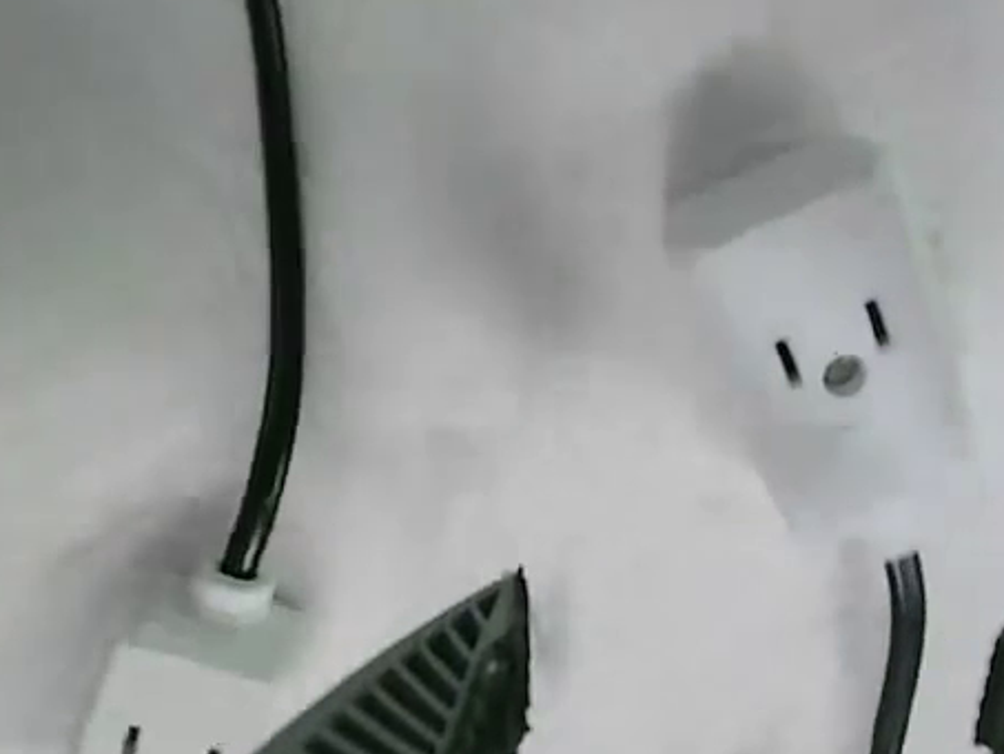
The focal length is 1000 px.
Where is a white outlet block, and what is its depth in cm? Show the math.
Location: (827, 435)
Edges: (760, 163), (901, 498)
Size in the image = sqrt((901 - 760)**2 + (498 - 163)**2) = 363 px
Physical size ~ 5.7 cm
Distance = focal length * physical size / size in the image = 1000 * 5.7 / 363 = 15.7 cm
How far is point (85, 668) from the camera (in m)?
0.173
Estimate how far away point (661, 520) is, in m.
0.166
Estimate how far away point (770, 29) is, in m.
0.138
